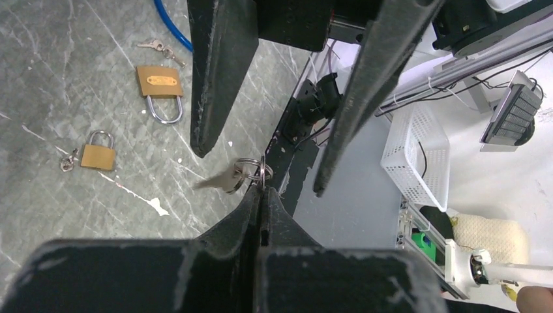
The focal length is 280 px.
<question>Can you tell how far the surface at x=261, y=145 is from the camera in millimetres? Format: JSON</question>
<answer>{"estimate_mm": 586}</answer>
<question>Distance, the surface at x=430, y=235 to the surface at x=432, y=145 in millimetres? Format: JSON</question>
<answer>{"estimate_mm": 333}</answer>
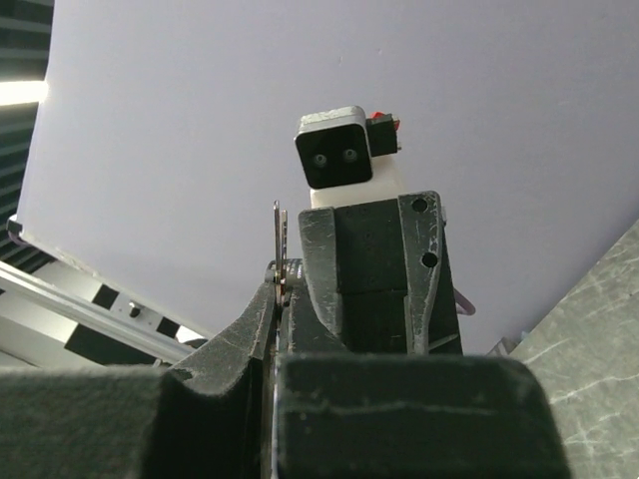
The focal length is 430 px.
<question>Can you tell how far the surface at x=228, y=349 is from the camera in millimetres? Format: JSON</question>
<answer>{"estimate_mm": 87}</answer>
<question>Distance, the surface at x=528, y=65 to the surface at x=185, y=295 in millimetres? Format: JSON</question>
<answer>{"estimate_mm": 671}</answer>
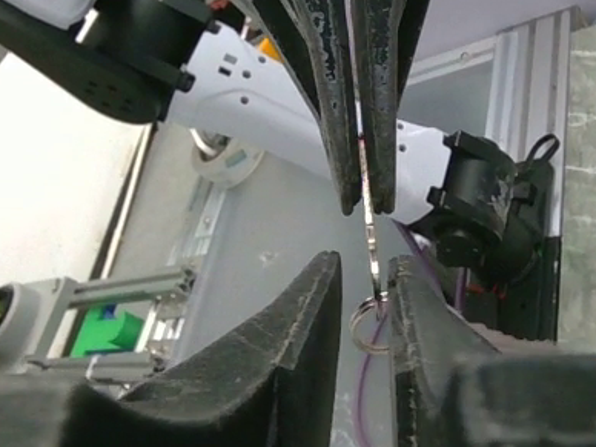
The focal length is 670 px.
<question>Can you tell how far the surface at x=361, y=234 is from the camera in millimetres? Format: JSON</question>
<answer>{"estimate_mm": 738}</answer>
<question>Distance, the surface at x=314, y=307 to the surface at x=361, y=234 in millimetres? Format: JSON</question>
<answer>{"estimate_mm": 631}</answer>
